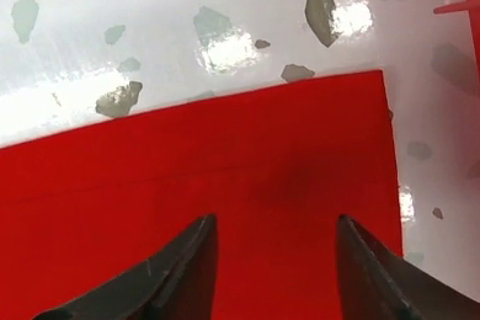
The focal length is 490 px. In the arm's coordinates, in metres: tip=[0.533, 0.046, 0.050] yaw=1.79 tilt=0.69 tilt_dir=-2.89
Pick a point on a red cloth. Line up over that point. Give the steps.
Red cloth: pixel (11, 230)
Going straight down, the gripper lands at: (278, 201)
Error right in the image: about -0.103 m
Error up in the image: about -0.012 m
Image right, in the arm's axes = (cos(yaw), sin(yaw)) = (cos(1.79), sin(1.79)) = (-0.217, 0.976)
Image up, in the arm's axes = (-sin(yaw), cos(yaw)) = (-0.976, -0.217)
Move = error right * image right + error up * image up = -0.103 * (-0.217, 0.976) + (-0.012) * (-0.976, -0.217) = (0.034, -0.098) m
Target = tip + move = (0.533, 0.046) + (0.034, -0.098) = (0.567, -0.052) m
Distance to move = sqrt(0.034^2 + (-0.098)^2) = 0.104 m
Lined up to begin with (within 0.02 m)? 0.104 >= 0.02, so no
